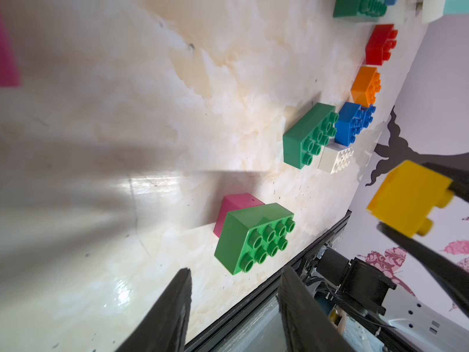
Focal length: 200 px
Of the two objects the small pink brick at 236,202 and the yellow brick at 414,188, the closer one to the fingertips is the small pink brick.
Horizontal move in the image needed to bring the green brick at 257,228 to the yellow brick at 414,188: right.
